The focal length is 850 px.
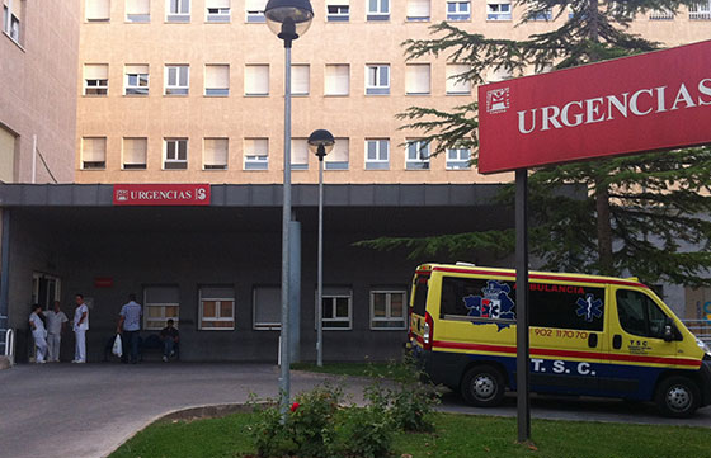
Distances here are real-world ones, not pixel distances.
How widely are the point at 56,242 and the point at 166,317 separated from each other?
4.42 meters

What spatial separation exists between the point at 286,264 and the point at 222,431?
2172mm

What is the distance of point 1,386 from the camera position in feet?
53.3

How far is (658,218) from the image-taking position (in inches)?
741

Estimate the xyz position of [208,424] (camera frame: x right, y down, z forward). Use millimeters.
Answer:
(-1856, 2476, 10841)

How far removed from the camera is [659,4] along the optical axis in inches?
736

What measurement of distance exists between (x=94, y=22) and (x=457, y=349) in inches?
1120

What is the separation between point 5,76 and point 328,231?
10727mm

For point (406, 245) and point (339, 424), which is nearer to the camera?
point (339, 424)

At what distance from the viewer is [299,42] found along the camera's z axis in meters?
36.2

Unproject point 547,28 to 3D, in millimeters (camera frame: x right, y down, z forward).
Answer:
(7965, -8308, 35143)

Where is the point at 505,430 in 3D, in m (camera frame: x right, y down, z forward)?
(1.90, 2.55, 10.73)

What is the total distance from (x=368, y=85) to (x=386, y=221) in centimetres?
1238

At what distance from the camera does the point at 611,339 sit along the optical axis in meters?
14.0

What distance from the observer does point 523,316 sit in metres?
9.97

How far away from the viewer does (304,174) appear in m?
36.2

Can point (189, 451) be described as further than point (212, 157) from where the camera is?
No

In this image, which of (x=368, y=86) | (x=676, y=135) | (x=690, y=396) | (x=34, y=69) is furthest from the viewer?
(x=368, y=86)

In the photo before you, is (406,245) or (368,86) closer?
(406,245)

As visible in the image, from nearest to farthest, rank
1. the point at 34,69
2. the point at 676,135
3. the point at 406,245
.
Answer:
the point at 676,135
the point at 406,245
the point at 34,69

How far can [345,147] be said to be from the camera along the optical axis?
1420 inches

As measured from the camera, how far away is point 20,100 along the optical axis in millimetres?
24154

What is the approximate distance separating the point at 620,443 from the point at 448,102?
2716 centimetres
